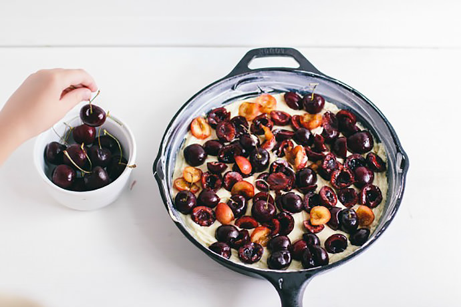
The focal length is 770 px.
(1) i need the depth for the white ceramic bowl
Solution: Approximately 769 mm
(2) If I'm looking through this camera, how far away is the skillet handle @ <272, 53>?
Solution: Approximately 847 mm
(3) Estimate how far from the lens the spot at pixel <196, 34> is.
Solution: Approximately 931 mm
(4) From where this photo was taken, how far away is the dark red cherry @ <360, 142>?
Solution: Approximately 819 mm
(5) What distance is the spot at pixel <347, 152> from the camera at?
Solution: Approximately 826 mm
